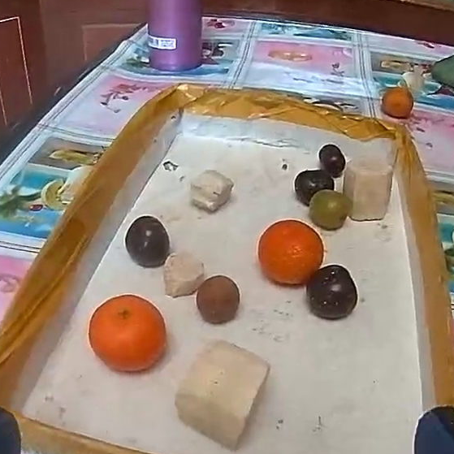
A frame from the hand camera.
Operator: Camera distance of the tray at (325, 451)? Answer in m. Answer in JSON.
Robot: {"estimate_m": 0.198}
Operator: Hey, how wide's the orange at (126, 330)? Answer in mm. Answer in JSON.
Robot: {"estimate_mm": 34}
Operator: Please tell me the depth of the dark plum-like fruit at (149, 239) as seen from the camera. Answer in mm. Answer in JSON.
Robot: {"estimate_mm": 272}
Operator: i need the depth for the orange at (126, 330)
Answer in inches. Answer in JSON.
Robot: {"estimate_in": 8.4}
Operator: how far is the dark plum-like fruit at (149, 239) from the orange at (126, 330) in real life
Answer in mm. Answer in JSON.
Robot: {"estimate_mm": 73}
